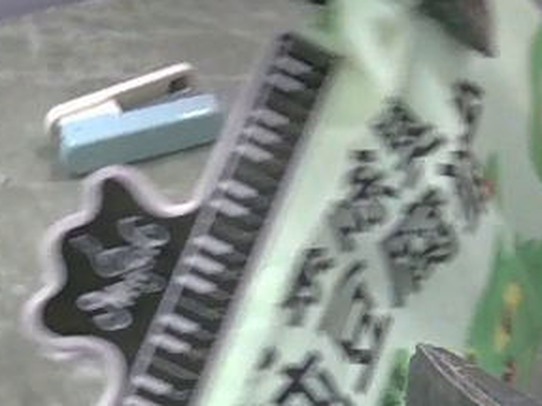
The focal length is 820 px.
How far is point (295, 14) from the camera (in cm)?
61.4
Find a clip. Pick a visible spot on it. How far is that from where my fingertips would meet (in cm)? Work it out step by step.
Where the fingertips would meet: pixel (166, 369), depth ≈ 14.9 cm
Clip: pixel (152, 118), depth ≈ 49.8 cm
Forward = object depth - fingertip depth = 49.8 - 14.9 = 34.9 cm
Right of the fingertips ≈ -2.2 cm
Down from the fingertips ≈ -10.9 cm
Total distance = √(forward² + right² + down²) = √(34.9² + (-2.2)² + (-10.9)²) = 36.6 cm
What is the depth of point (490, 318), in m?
0.265
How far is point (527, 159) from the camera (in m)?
0.283
